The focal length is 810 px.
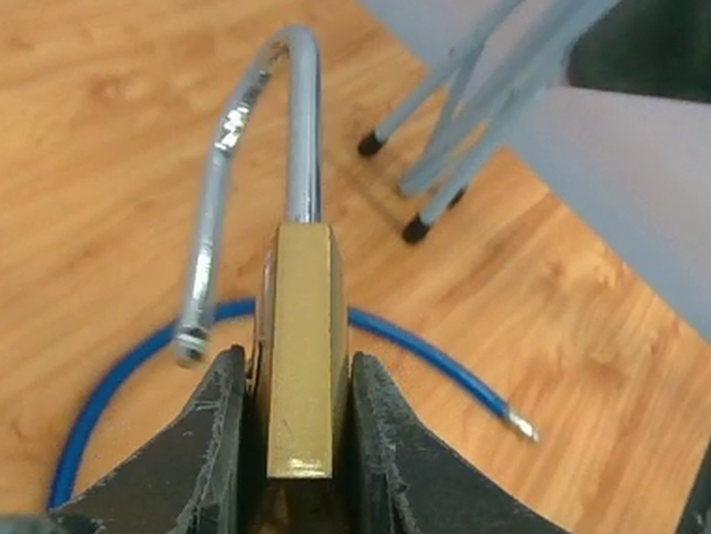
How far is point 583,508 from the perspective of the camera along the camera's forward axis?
615 millimetres

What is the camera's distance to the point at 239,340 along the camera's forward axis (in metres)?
0.541

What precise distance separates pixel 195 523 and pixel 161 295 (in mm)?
471

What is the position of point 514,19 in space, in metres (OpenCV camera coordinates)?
(0.156, -0.245, 0.811)

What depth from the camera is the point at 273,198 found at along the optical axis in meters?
0.637

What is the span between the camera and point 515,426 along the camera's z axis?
0.624 metres

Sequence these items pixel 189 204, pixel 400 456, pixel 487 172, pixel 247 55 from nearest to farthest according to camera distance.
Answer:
pixel 400 456 < pixel 189 204 < pixel 247 55 < pixel 487 172

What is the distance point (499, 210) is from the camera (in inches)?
31.09

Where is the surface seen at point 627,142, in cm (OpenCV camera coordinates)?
(27.1, -12.4, 82.4)

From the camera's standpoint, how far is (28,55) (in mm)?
591

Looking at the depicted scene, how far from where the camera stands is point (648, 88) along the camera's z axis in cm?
25.1

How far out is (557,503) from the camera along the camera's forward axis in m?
0.597

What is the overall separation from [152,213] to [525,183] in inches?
16.68

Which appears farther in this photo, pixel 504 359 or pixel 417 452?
pixel 504 359

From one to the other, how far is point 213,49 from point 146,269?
0.855 ft

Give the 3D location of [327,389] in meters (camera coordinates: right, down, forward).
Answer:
(-0.004, 0.017, 0.109)

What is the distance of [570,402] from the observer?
2.225 feet

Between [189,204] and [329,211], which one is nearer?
[189,204]

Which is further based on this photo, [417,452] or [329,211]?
[329,211]

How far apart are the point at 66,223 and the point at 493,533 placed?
1.632 feet

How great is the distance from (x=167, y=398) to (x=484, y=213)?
0.392m

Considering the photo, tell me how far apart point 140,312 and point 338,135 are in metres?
0.287

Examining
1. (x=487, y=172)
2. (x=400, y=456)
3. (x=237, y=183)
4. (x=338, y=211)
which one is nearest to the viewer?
(x=400, y=456)
